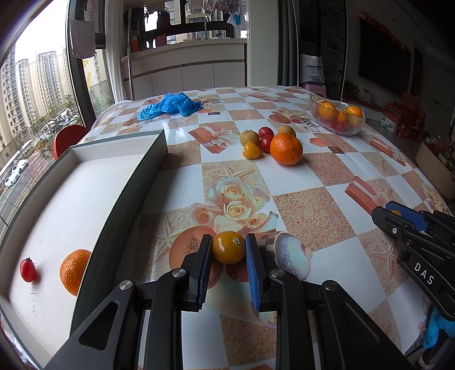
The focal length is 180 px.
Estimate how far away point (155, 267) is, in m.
0.115
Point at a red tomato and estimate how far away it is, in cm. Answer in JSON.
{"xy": [264, 131], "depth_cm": 23.4}
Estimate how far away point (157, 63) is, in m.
1.129
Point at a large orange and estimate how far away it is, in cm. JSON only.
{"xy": [286, 149], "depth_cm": 17.8}
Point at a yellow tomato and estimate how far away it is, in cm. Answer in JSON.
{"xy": [228, 246], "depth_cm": 10.8}
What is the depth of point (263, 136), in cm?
21.6
